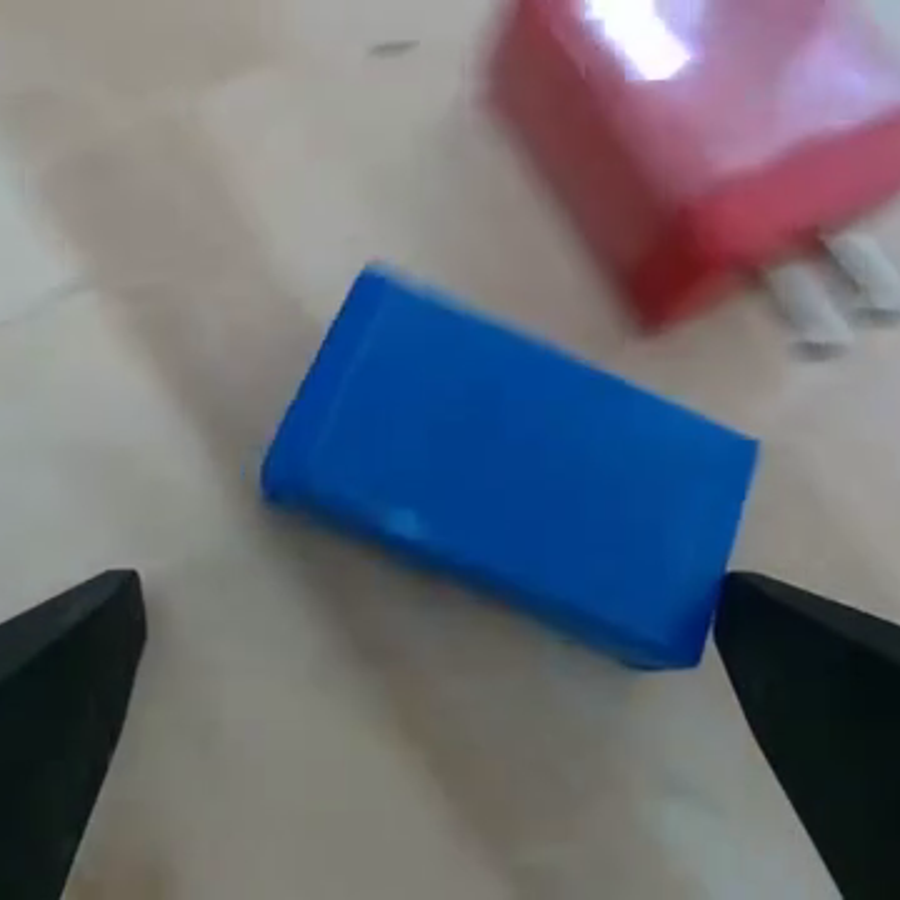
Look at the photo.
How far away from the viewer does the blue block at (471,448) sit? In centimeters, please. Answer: around 9.6 centimeters
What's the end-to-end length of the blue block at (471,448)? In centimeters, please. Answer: around 5.5 centimeters
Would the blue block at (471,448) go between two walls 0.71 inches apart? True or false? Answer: false
